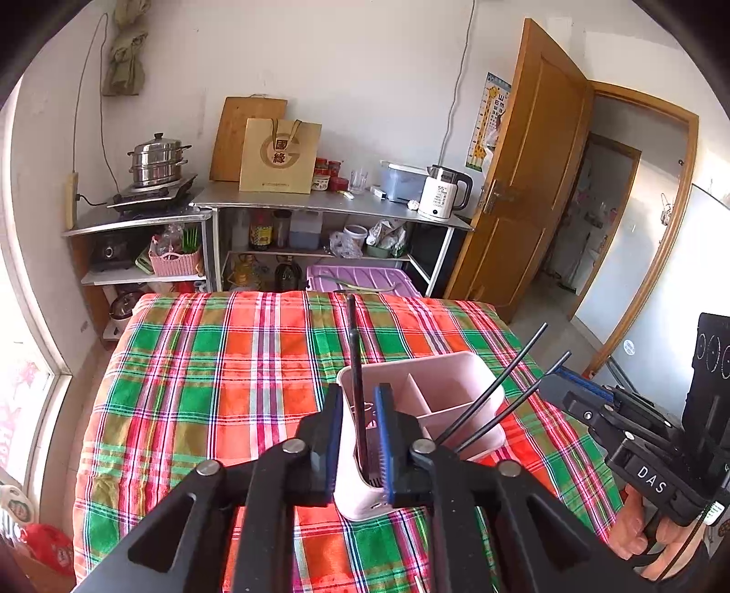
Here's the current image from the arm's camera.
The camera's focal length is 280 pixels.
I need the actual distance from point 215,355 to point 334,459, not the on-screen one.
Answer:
350 mm
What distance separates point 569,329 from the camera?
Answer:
2231 mm
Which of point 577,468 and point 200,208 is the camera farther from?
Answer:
point 200,208
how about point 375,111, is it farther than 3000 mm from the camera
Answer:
no
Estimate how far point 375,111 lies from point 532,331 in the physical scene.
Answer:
1969 mm
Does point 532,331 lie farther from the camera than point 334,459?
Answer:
yes
